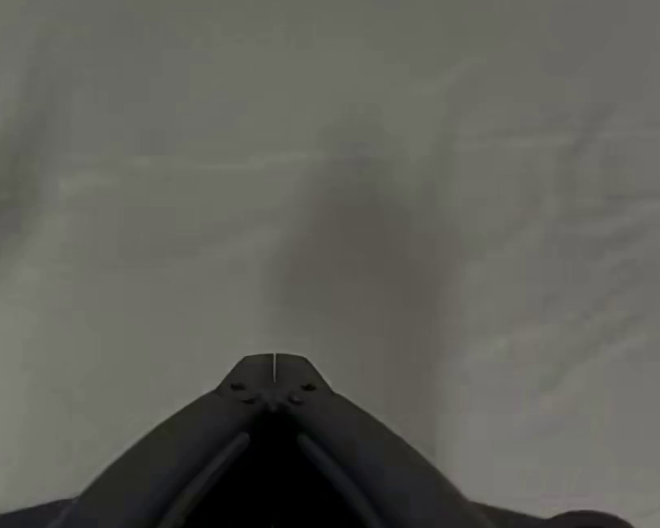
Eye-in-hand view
**Question:** the depth at pixel (602, 397)?
**Answer:** Approx. 29.3cm

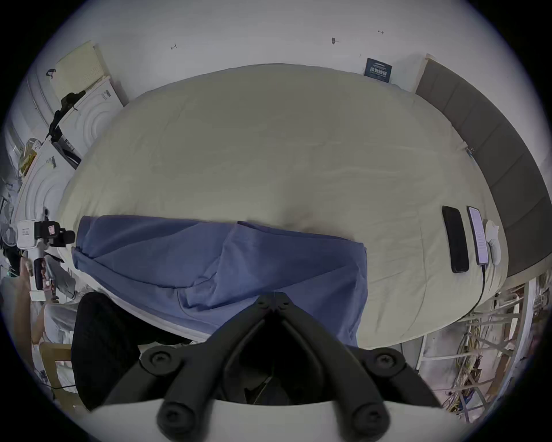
**Question:** the depth at pixel (369, 127)?
**Answer:** Approx. 33.5cm

